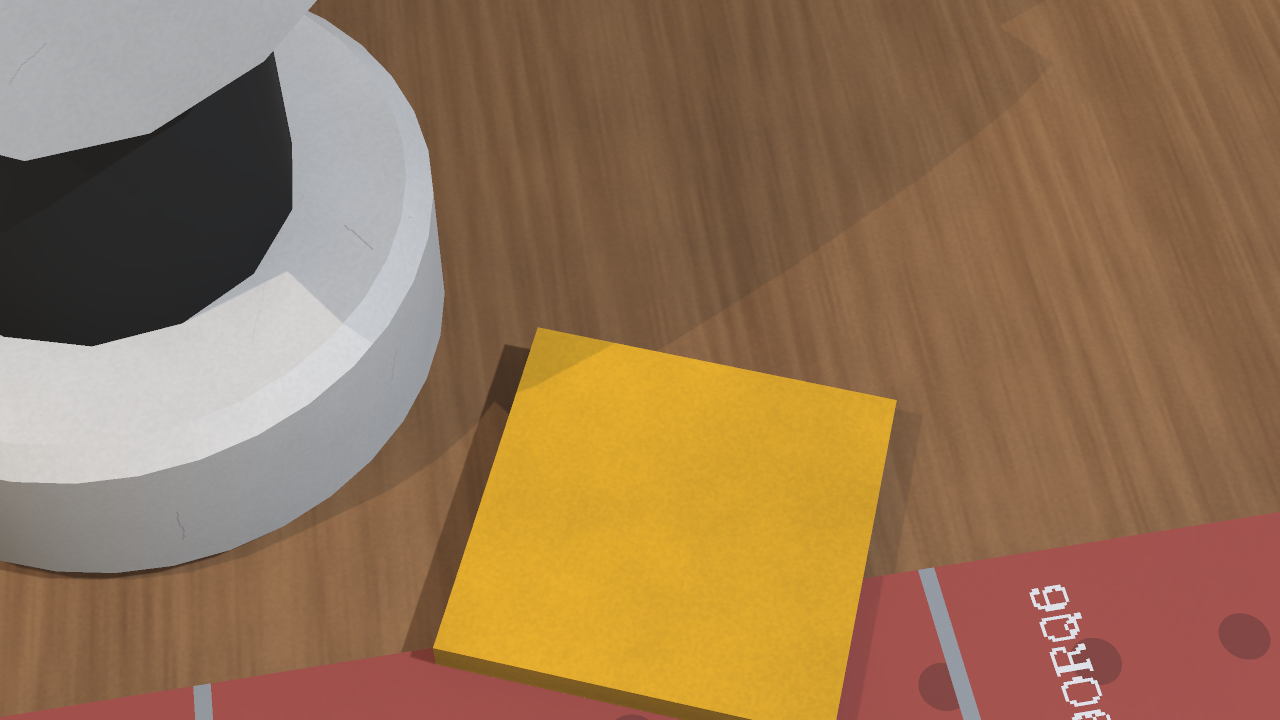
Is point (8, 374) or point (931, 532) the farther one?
point (931, 532)

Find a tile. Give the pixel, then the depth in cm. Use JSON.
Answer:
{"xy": [671, 535], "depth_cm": 29.6}

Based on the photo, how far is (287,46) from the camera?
1.041 feet

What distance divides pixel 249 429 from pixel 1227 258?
0.175m

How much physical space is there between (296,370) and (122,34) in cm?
7.3

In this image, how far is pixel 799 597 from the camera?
29.1 cm

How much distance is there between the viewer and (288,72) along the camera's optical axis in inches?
12.36

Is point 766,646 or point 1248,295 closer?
point 766,646

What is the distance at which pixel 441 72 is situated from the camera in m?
0.362

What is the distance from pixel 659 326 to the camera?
32.9 centimetres

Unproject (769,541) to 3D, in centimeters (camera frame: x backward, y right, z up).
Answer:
(-29.6, 2.0, -2.8)

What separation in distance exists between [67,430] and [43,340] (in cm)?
1.7

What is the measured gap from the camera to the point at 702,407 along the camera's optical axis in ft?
1.016

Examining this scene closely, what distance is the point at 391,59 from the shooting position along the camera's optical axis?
0.364 metres

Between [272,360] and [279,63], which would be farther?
[279,63]

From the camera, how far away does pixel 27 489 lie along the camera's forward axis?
0.903ft

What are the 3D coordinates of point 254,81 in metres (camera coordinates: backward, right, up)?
(-0.270, -0.055, 0.039)

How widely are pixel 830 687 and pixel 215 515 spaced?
0.315 feet
